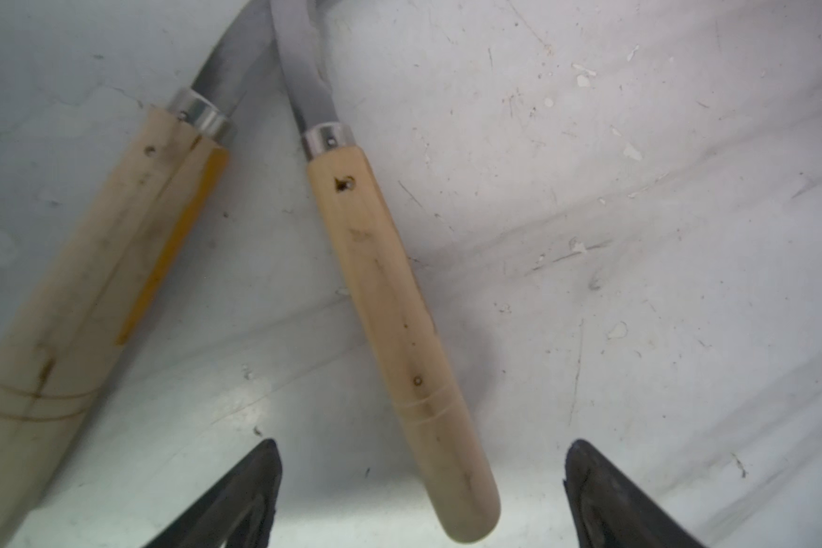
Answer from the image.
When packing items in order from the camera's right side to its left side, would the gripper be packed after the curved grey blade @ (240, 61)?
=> No
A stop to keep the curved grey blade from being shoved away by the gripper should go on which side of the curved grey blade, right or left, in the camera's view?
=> Left
